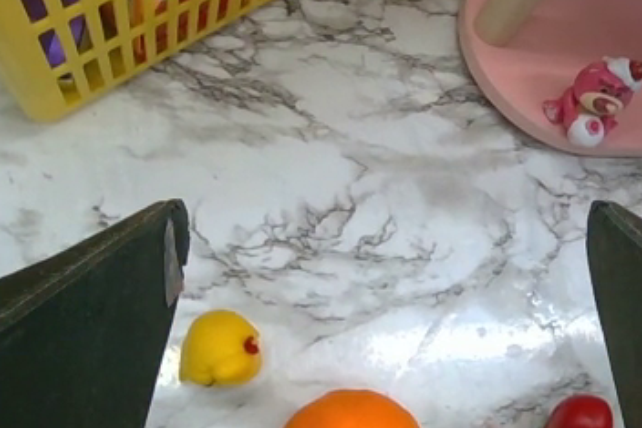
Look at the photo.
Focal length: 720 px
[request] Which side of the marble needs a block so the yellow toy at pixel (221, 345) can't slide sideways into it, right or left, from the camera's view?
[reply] Left
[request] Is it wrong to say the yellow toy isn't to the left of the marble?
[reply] Yes
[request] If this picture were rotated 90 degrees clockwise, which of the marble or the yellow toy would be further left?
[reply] The yellow toy
